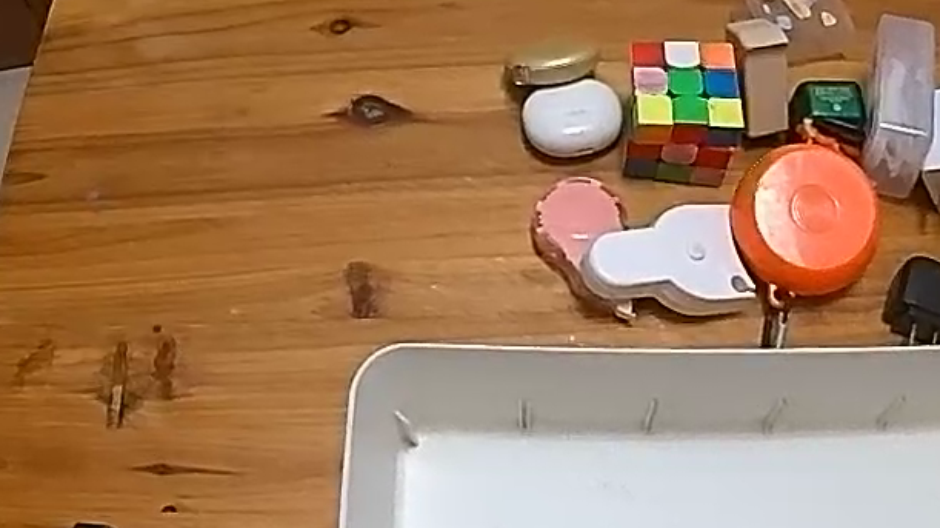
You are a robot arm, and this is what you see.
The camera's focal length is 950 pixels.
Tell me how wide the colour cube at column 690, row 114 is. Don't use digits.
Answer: two inches
